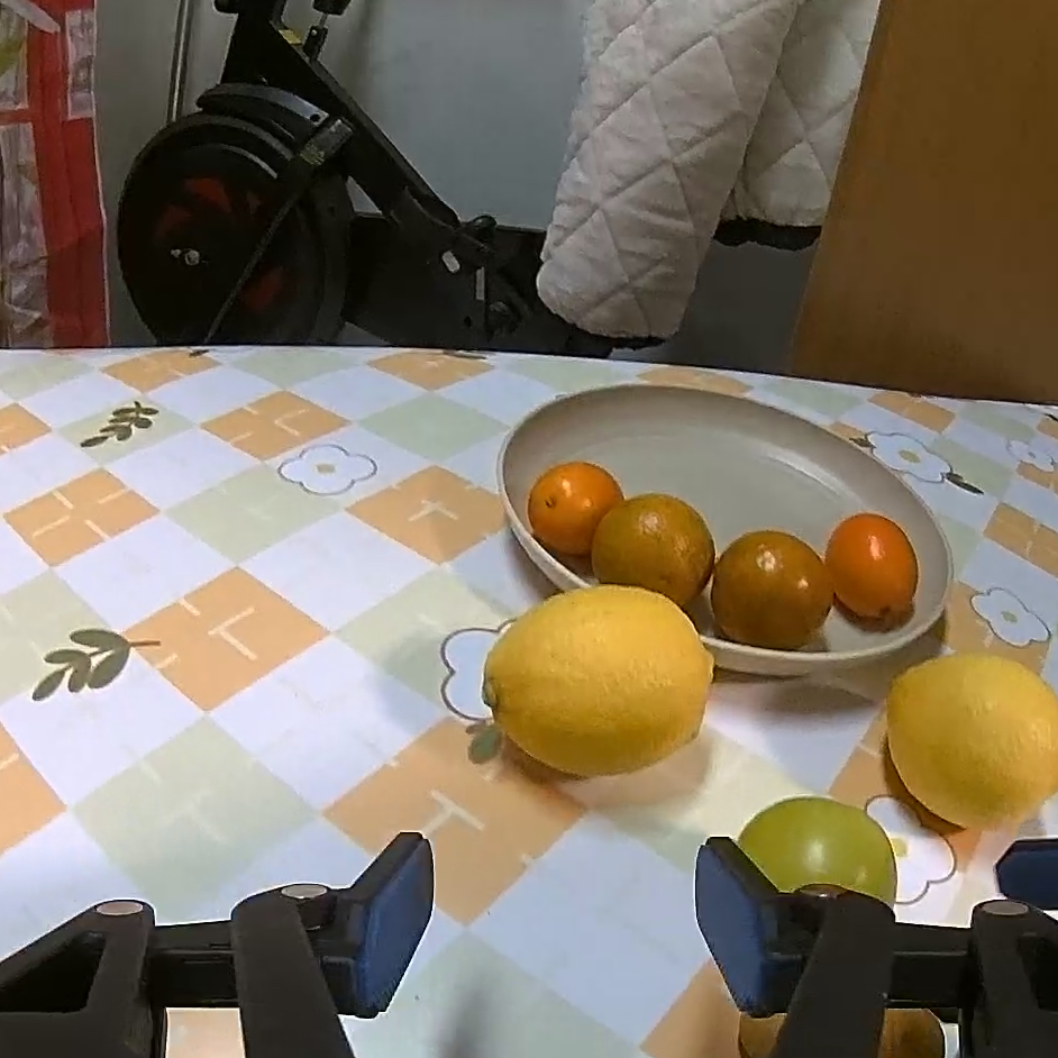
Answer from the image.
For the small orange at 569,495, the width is 2.9 cm.
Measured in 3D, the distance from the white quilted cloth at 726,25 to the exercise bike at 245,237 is 77.9 cm.
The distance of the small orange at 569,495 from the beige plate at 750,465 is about 13.5 cm.
